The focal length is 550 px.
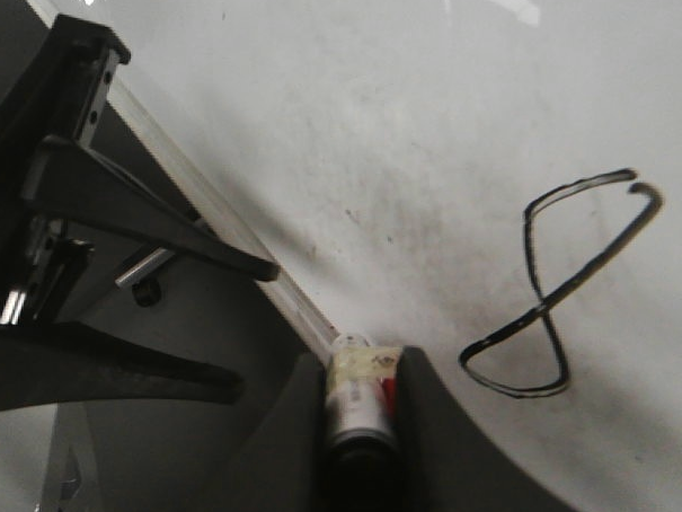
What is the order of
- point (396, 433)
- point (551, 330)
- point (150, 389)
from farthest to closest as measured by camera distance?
point (551, 330)
point (150, 389)
point (396, 433)

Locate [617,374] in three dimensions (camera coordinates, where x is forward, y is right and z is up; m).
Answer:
(0.181, 0.090, -0.039)

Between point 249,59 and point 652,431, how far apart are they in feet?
0.788

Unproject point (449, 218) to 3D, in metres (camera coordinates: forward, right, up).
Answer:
(0.215, 0.042, 0.015)

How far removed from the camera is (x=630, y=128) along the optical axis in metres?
0.163

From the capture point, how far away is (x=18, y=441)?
0.422 metres

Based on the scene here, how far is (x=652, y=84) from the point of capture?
0.515 feet

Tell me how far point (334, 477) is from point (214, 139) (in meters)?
0.268

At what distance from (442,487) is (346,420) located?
26 mm

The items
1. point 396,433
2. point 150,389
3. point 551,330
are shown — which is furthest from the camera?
point 551,330

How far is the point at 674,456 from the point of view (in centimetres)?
17.3

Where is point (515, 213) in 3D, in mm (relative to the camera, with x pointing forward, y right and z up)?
(195, 62, 15)

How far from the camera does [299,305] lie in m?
0.290

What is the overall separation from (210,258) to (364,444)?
0.322 ft

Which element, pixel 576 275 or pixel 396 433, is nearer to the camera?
pixel 396 433

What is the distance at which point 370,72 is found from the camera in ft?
0.750

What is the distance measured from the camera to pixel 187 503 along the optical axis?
0.067 meters

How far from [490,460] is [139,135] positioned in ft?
1.183

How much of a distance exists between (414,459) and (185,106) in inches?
12.10

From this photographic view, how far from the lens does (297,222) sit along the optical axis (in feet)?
0.924

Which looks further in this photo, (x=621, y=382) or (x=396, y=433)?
(x=621, y=382)

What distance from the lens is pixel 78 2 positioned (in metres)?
0.419

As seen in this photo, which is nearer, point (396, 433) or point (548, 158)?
point (396, 433)
